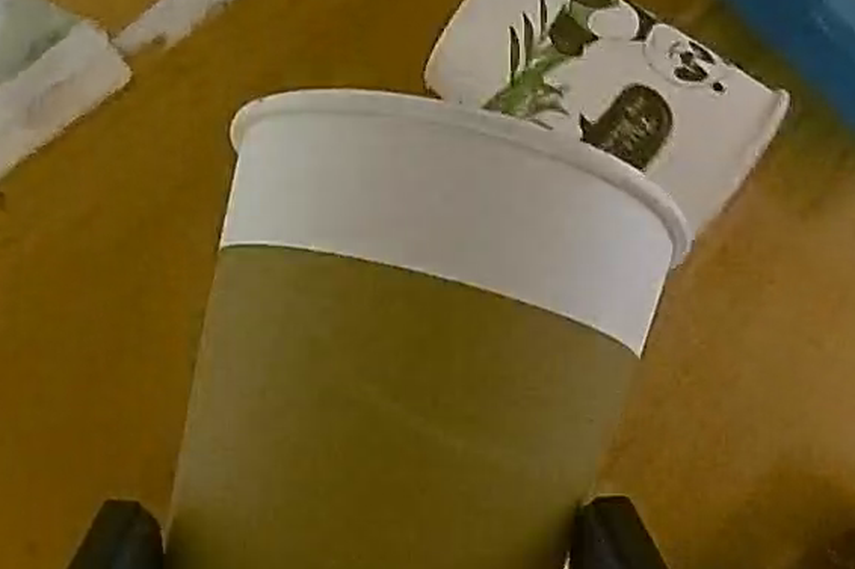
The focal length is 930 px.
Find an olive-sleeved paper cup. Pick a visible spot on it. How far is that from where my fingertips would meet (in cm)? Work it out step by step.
Where the fingertips would meet: at (357, 525), depth ≈ 13.1 cm
Olive-sleeved paper cup: at (435, 286), depth ≈ 10.1 cm
Forward = object depth - fingertip depth = 10.1 - 13.1 = -3.0 cm
Right of the fingertips ≈ 0.9 cm
Down from the fingertips ≈ -3.4 cm
Straight-line distance = sqrt(forward^2 + right^2 + down^2) = sqrt((-3.0)^2 + 0.9^2 + (-3.4)^2) = 4.6 cm
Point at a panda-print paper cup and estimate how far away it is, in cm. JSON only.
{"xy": [546, 47], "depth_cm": 22.8}
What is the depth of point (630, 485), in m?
0.264
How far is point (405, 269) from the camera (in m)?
0.102
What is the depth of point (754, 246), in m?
0.289
